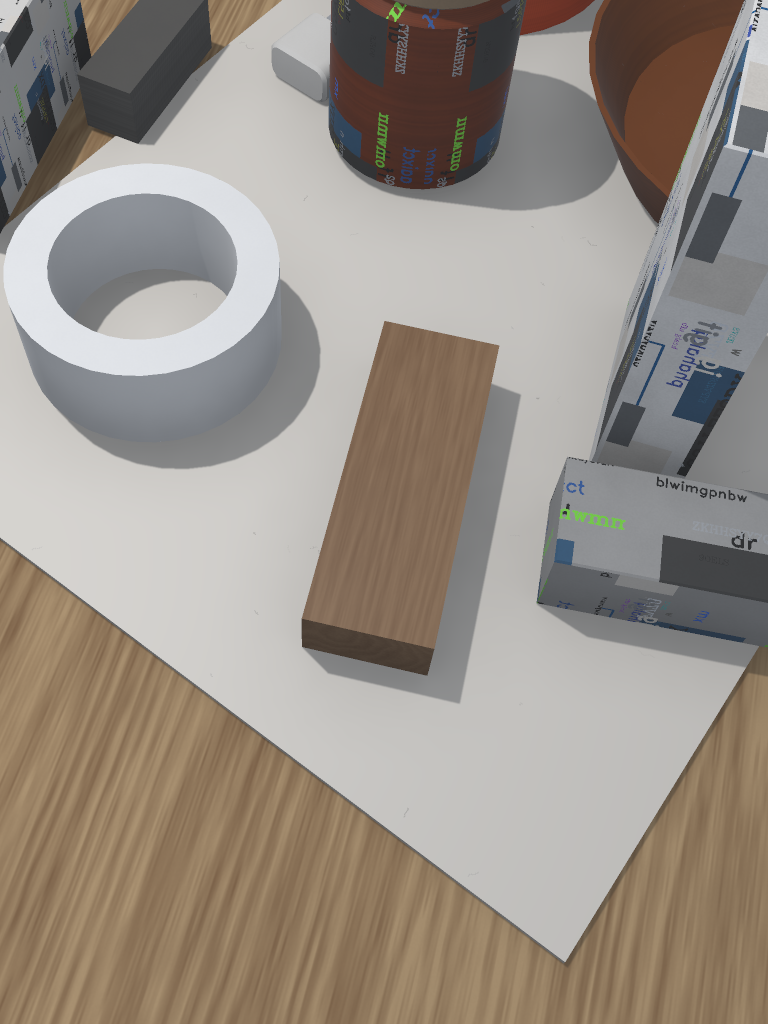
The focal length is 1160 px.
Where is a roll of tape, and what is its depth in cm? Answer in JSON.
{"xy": [122, 241], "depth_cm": 51.1}
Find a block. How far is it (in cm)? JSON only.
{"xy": [400, 500], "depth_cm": 45.0}
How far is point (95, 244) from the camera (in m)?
0.502
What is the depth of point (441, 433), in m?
0.465
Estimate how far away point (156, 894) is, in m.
0.404
